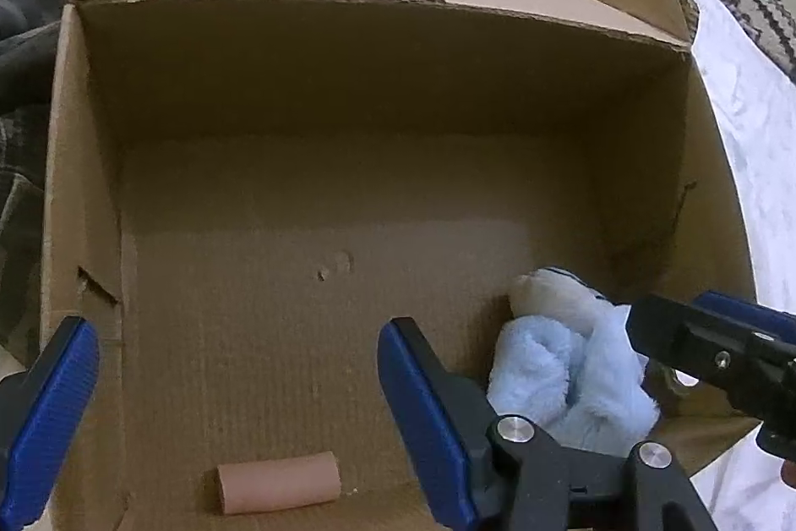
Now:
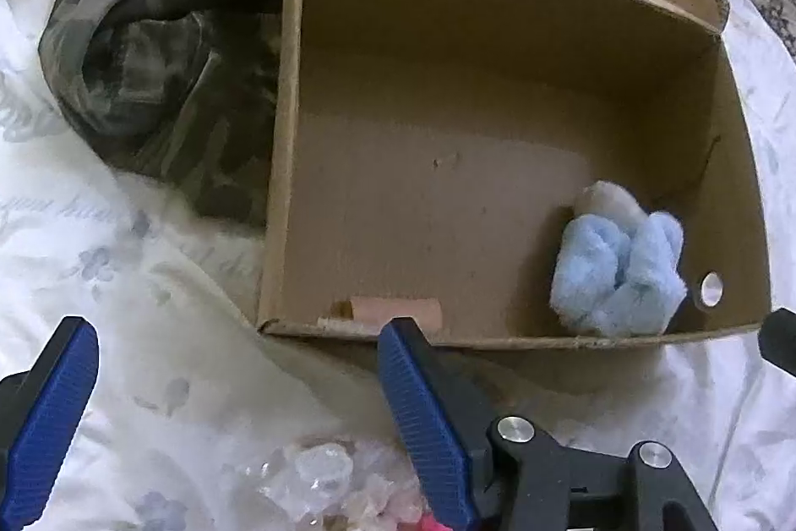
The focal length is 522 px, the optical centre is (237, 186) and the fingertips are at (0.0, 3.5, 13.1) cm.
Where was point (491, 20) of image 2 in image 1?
[375, 81]
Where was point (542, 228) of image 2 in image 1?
[471, 328]
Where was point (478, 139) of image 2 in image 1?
[376, 230]
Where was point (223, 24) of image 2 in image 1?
[36, 129]
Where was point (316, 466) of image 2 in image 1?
out of view
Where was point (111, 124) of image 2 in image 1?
out of view
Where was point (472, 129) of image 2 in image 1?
[367, 217]
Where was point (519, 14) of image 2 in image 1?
[413, 69]
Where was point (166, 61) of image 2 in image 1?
out of view
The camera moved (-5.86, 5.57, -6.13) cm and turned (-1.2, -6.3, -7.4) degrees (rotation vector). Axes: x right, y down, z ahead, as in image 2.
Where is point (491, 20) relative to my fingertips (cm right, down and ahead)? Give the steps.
Same point in image 1: (375, 81)
Lens distortion: too large to triangulate
Depth ~ 26.5 cm
Right of the camera ~ 14.7 cm
Down from the camera ~ -9.6 cm
From the fingertips = (right, down, depth) - fingertips = (14.7, -9.6, 26.5) - (0.0, 3.5, 13.1) = (14.7, -13.1, 13.4) cm
Would closing now pinch that exact spot? no
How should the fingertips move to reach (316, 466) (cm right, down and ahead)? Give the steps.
Same point in image 1: out of view, so can't triangulate
Depth ~ 19.1 cm
Right of the camera ~ 3.3 cm
Down from the camera ~ 11.5 cm
From the fingertips = (right, down, depth) - fingertips = (3.3, 11.5, 19.1) - (0.0, 3.5, 13.1) = (3.3, 8.0, 6.0) cm
Would closing now pinch that exact spot? no
